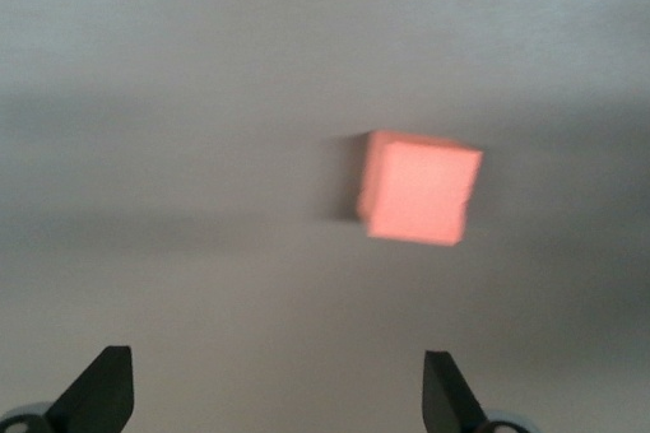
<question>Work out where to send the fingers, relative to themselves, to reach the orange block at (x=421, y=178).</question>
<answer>right 7.9 centimeters, up 5.7 centimeters, forward 14.8 centimeters</answer>
